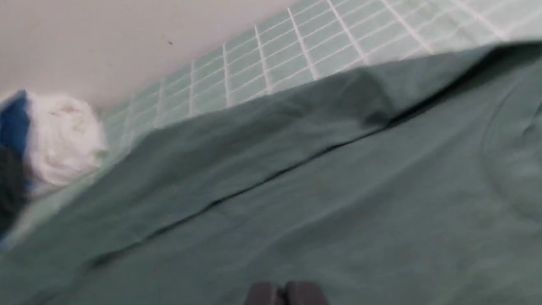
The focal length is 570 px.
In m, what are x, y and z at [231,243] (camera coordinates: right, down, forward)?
(-0.028, 0.065, 0.410)

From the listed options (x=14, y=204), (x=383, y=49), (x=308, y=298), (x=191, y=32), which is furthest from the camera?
(x=191, y=32)

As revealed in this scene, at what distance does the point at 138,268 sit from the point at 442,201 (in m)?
0.246

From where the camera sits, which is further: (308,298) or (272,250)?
(272,250)

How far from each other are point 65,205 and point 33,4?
10.53 inches

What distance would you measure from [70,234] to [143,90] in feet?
0.924

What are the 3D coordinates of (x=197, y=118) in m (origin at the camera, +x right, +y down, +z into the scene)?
(-0.072, -0.033, 0.562)

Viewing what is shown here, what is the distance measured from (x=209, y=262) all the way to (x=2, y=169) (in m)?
0.391

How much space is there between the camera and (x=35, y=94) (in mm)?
762

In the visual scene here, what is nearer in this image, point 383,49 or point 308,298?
point 308,298

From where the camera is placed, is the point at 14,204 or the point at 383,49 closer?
the point at 383,49

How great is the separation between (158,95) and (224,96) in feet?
0.492

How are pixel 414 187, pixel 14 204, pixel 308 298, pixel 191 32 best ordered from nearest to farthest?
pixel 308 298
pixel 414 187
pixel 14 204
pixel 191 32

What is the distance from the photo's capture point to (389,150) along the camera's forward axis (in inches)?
15.61

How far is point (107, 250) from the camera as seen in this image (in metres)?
0.499

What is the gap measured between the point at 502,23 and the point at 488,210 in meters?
0.209

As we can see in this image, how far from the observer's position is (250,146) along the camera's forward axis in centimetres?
50.3

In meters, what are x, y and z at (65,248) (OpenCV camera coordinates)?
(-0.199, 0.092, 0.552)

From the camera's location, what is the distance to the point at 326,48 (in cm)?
58.9

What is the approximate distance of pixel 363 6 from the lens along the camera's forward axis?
63.1 centimetres

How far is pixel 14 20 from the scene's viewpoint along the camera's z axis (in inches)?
28.80

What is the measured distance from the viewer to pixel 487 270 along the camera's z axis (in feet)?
0.918

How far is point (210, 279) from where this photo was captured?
0.392m
